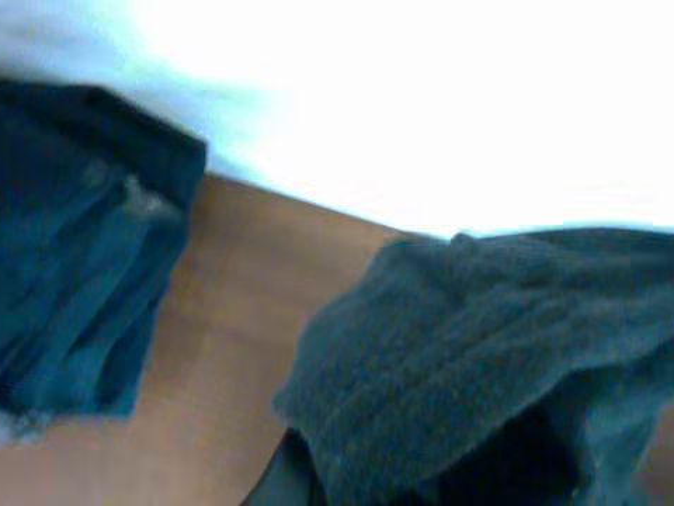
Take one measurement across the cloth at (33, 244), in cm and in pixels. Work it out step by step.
Physical size ≈ 30.0 cm
Edge pixels: (8, 437), (54, 86)
Size in the image = √((54 - 8)² + (437 - 86)²) = 354 px
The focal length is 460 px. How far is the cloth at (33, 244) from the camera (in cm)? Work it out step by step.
Depth = focal length × physical size / size in the image = 460 × 30.0 / 354 = 39.0 cm
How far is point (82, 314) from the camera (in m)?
0.33
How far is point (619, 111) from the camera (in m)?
0.29
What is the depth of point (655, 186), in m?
0.34
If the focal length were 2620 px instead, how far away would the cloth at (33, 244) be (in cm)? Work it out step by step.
Depth = focal length × physical size / size in the image = 2620 × 30.0 / 354 = 222.0 cm
